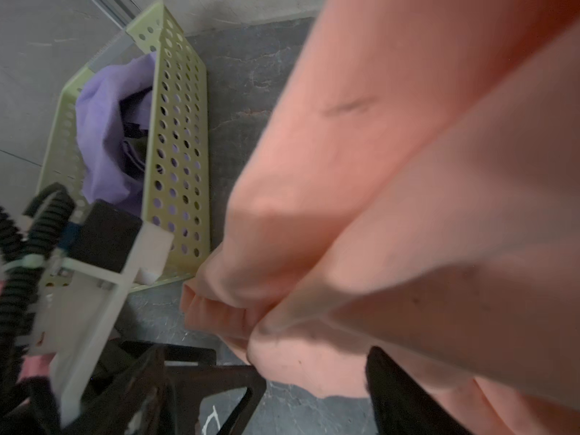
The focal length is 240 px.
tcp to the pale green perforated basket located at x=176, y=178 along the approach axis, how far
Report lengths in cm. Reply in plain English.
In the pointing direction, the distance still to close between the jaws and the pale green perforated basket located at x=176, y=178 is 15.8 centimeters.
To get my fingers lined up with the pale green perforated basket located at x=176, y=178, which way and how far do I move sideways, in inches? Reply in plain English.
The side offset from the fingertips to the pale green perforated basket located at x=176, y=178 works out to 3.2 inches left.
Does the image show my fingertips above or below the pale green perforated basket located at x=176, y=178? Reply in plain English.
In the image, the fingertips are below the pale green perforated basket located at x=176, y=178.
